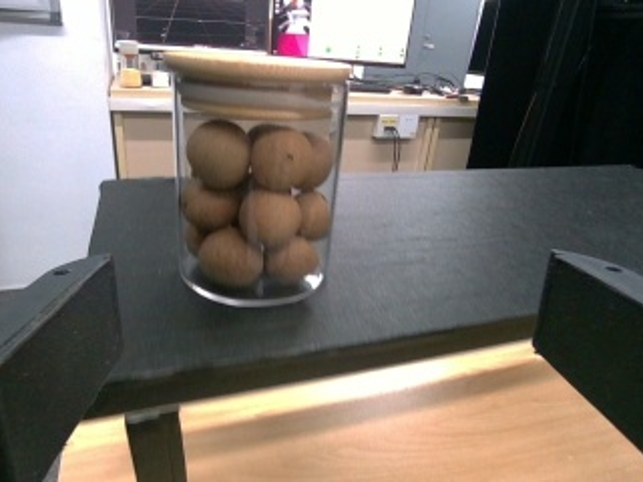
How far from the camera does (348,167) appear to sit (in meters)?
1.770

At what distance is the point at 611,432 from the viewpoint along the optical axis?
0.389 meters

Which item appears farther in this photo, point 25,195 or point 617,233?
point 25,195

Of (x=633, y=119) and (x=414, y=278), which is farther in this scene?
(x=633, y=119)

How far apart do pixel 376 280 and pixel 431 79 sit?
2.006 m

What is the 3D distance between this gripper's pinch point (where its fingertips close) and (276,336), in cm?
4.5

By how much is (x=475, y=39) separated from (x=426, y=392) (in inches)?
90.26

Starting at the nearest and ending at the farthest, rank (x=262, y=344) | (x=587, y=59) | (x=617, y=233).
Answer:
1. (x=262, y=344)
2. (x=617, y=233)
3. (x=587, y=59)

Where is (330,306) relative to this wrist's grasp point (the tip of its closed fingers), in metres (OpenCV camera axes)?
(0.004, 0.017, 0.054)

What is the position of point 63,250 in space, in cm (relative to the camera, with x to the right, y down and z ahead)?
(-89.2, 3.1, 142.7)

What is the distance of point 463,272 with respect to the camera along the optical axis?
20.2cm

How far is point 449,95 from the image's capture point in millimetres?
1871

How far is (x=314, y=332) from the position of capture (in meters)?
0.153

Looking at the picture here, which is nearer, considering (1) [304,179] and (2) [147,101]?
(1) [304,179]

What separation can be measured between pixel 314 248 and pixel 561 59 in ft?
5.252

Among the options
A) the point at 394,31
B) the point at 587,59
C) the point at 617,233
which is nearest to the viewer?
the point at 617,233

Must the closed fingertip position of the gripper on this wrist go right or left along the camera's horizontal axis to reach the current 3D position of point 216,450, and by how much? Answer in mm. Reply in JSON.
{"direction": "left", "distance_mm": 80}

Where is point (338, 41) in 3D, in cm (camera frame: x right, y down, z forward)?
(6.9, -85.5, 187.5)

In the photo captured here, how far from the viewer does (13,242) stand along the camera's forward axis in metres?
1.349

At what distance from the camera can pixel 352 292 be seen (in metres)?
0.178

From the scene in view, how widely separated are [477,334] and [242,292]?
89mm

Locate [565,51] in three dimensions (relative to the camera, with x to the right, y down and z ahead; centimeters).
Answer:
(76.9, -60.2, 144.9)

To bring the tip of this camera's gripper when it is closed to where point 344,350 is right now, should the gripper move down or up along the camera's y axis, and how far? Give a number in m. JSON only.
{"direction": "down", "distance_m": 0.029}

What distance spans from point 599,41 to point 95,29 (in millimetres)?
1572

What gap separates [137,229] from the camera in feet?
0.708

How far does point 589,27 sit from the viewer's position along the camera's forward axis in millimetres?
1454

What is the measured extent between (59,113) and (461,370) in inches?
53.38
